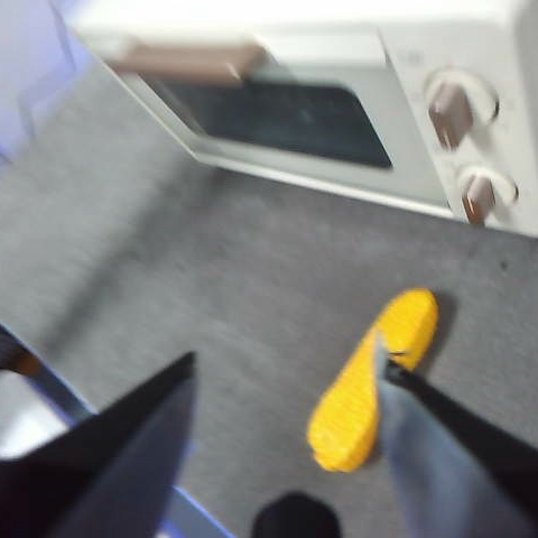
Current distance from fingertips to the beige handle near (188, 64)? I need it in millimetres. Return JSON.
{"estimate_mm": 233}
